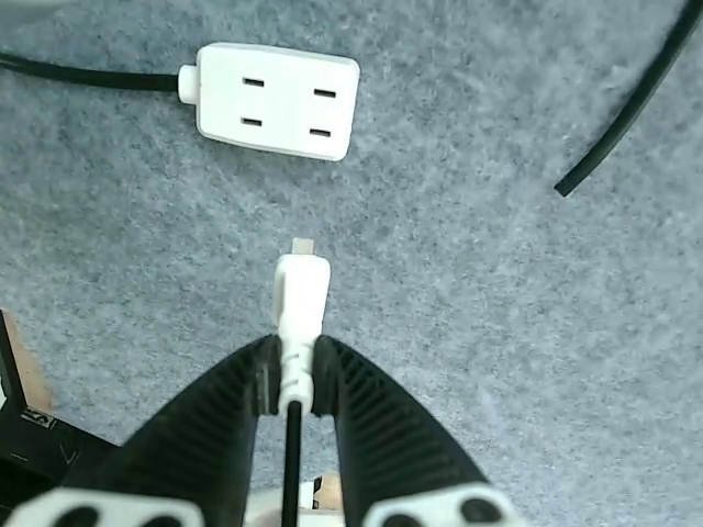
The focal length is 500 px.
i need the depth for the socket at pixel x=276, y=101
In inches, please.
About 6.5 in.
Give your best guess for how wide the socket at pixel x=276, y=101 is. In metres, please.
0.034 m
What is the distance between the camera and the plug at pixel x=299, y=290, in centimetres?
That's 13.4 cm.
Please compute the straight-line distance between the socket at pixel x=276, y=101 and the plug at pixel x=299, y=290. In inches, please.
2.7 in or so.
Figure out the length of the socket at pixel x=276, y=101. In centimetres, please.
Maybe 6.1 cm.
